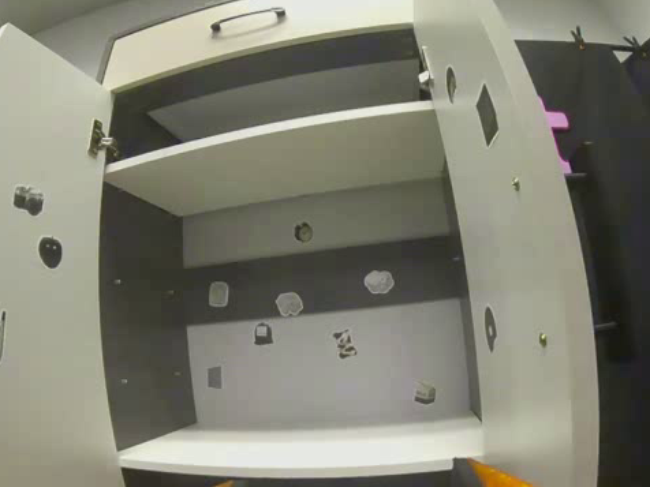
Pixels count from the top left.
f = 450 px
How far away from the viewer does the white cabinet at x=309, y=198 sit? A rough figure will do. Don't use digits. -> eight hundred thirty-four millimetres
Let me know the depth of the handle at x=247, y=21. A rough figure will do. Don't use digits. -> five hundred ninety-six millimetres
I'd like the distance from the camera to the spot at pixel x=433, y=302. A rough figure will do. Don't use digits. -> seven hundred forty-nine millimetres
